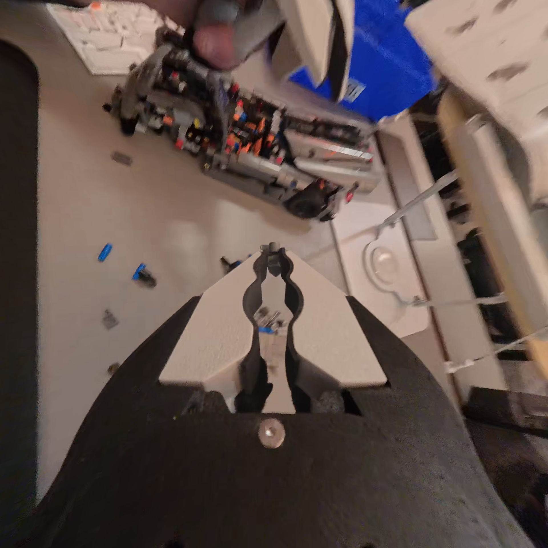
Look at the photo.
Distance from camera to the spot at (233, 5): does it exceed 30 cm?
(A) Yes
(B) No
B
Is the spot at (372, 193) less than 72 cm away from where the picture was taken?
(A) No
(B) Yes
B
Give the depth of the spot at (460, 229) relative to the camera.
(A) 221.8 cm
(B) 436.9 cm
A
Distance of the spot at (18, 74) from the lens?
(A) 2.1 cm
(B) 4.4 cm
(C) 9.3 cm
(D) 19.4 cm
D
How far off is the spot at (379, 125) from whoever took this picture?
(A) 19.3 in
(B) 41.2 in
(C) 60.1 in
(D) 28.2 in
A
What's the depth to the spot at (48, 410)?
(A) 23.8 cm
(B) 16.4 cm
B
